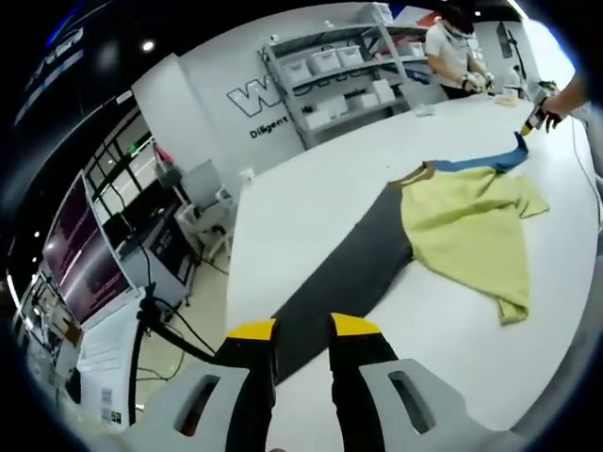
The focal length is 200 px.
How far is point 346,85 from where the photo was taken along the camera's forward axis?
7.461ft

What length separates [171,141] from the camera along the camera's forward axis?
1862mm

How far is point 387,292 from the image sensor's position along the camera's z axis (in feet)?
0.782

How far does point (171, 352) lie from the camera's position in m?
1.201

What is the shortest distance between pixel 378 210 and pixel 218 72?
273.5 centimetres

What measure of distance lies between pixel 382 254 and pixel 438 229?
0.104 m

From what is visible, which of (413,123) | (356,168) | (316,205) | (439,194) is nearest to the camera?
(439,194)

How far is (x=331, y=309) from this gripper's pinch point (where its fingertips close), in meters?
0.148

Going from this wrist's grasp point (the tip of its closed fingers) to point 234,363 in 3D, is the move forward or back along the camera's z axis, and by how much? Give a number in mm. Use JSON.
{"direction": "back", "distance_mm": 64}

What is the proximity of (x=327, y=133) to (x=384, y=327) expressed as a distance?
2650mm

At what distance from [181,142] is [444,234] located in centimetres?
258.0

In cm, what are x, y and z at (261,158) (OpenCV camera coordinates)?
(-58.2, -88.4, 250.0)

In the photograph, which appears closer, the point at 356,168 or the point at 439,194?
the point at 439,194

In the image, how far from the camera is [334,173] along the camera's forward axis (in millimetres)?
616

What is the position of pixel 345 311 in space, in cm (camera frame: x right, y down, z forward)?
(5.2, 11.2, 24.3)

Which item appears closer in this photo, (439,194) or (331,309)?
(331,309)

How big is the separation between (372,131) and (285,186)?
547mm

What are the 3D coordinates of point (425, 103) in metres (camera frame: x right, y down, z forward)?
(0.879, -0.899, 1.069)

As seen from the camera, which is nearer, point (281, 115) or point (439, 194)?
point (439, 194)

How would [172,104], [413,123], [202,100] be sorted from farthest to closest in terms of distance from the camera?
[202,100] > [172,104] > [413,123]

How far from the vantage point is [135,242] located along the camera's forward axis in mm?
1487

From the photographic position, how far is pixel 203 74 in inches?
70.03

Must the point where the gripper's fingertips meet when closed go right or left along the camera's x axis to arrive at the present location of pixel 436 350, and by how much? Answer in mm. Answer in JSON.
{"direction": "right", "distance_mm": 142}

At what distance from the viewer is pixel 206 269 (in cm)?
202.3

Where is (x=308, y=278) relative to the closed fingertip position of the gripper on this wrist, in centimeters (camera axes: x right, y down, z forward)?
(0.7, 3.5, 19.2)

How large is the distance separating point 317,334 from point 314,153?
33.91 inches

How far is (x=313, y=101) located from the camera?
2300mm
